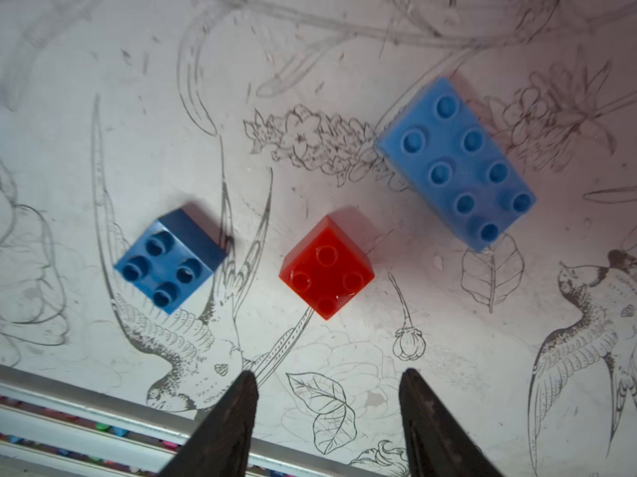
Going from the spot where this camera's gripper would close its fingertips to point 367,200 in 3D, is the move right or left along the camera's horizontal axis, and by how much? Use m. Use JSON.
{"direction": "right", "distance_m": 0.020}

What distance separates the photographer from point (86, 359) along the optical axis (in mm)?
162

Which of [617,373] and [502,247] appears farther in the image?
[617,373]

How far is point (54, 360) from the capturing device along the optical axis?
0.162 meters

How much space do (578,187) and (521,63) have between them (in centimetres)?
6.4

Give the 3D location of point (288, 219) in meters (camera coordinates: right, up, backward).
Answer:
(-0.015, 0.009, -0.134)

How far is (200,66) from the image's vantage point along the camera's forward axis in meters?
0.114

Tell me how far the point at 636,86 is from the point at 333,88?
13.5cm

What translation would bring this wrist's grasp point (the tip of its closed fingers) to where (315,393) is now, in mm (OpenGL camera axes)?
(-6, -40, -71)

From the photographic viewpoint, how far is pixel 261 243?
0.138 meters

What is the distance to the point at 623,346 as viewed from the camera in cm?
15.3

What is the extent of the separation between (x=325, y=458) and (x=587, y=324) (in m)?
0.179

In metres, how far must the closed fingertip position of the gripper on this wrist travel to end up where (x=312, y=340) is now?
0.060

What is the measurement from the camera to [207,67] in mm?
114

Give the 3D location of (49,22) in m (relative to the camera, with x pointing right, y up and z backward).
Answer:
(-0.109, 0.082, -0.111)

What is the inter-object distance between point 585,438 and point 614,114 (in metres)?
0.193

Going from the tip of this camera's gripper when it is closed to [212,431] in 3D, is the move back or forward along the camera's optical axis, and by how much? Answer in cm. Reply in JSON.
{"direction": "back", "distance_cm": 2.7}

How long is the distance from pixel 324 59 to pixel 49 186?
14.0 cm

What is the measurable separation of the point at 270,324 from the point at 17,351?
145mm

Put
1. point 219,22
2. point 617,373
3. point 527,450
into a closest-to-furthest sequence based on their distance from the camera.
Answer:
point 219,22 → point 617,373 → point 527,450

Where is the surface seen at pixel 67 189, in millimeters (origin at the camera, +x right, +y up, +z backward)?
(-119, 22, -132)

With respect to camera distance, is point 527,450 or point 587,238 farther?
point 527,450

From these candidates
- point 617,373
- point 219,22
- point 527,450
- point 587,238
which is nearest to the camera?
point 219,22

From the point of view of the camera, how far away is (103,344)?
158 millimetres

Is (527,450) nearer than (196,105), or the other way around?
(196,105)

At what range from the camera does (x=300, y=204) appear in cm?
13.1

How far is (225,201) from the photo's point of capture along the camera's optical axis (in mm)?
132
